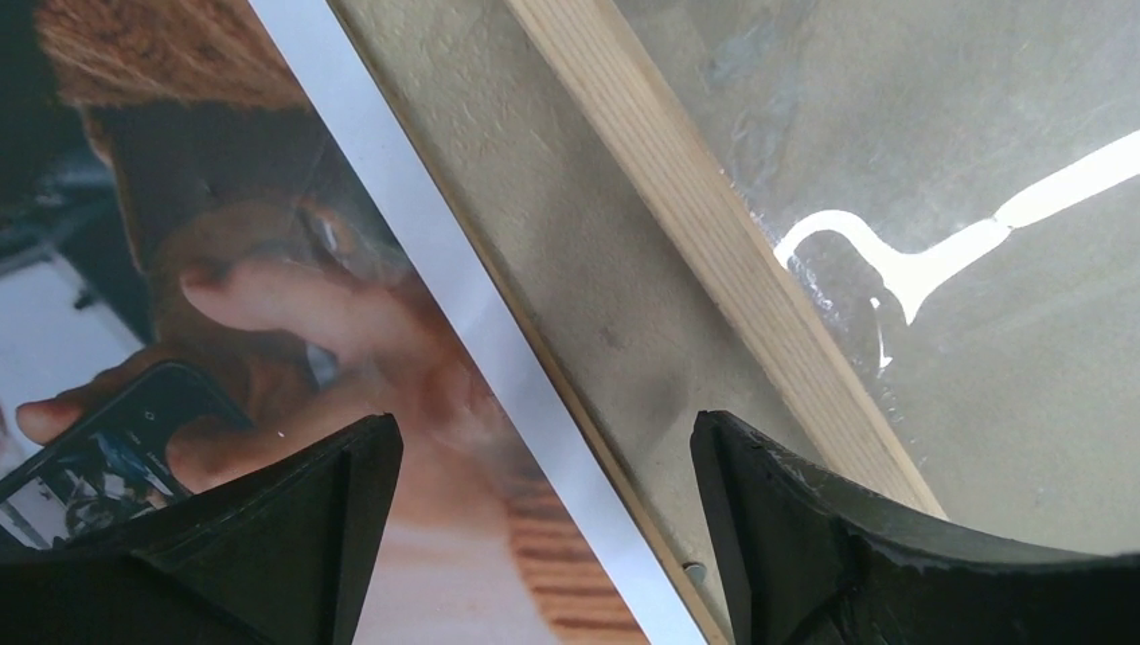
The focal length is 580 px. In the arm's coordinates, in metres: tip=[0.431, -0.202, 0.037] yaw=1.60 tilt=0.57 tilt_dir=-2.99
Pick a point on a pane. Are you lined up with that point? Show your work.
Pane: pixel (920, 126)
Where the gripper would land: (555, 403)
Gap right in the picture ≈ 0.090 m
Gap up in the picture ≈ 0.074 m
Picture right, in the arm's axes = (cos(yaw), sin(yaw)) = (cos(1.60), sin(1.60)) = (-0.029, 1.000)
Picture up, in the arm's axes = (-sin(yaw), cos(yaw)) = (-1.000, -0.029)
Move = gap right · picture right + gap up · picture up = 0.090 · (-0.029, 1.000) + 0.074 · (-1.000, -0.029) = (-0.077, 0.088) m
Goal = tip + move = (0.431, -0.202) + (-0.077, 0.088) = (0.354, -0.114) m
Distance to move = √((-0.077)² + 0.088²) = 0.117 m
Lined up (within 0.02 m)? 0.117 ≥ 0.02, so no
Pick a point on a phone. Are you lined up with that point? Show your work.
Phone: pixel (97, 480)
Where the gripper would land: (555, 403)
Gap right in the picture ≈ -0.144 m
Gap up in the picture ≈ -0.031 m
Picture right, in the arm's axes = (cos(yaw), sin(yaw)) = (cos(1.60), sin(1.60)) = (-0.029, 1.000)
Picture up, in the arm's axes = (-sin(yaw), cos(yaw)) = (-1.000, -0.029)
Move = gap right · picture right + gap up · picture up = -0.144 · (-0.029, 1.000) + (-0.031) · (-1.000, -0.029) = (0.035, -0.143) m
Goal = tip + move = (0.431, -0.202) + (0.035, -0.143) = (0.466, -0.345) m
Distance to move = √(0.035² + (-0.143)²) = 0.147 m
Lined up (within 0.02 m)? 0.147 ≥ 0.02, so no
